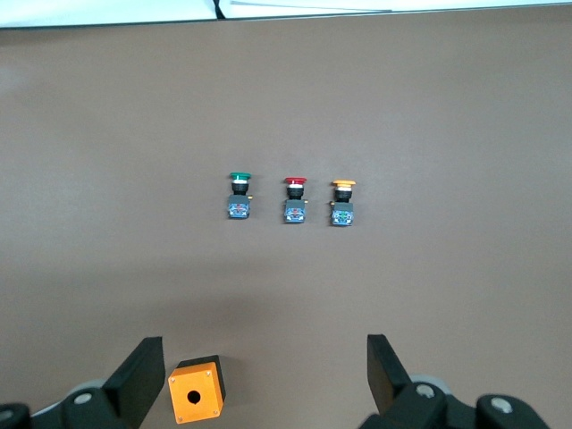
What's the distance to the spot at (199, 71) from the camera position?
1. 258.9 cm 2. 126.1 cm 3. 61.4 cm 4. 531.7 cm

3. 61.4 cm

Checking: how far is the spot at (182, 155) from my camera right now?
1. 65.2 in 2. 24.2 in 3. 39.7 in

2. 24.2 in

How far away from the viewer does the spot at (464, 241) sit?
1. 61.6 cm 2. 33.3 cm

1. 61.6 cm

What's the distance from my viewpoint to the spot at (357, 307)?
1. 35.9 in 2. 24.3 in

2. 24.3 in

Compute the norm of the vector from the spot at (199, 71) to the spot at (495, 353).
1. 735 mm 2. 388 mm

1. 735 mm

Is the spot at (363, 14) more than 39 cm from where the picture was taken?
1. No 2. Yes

2. Yes

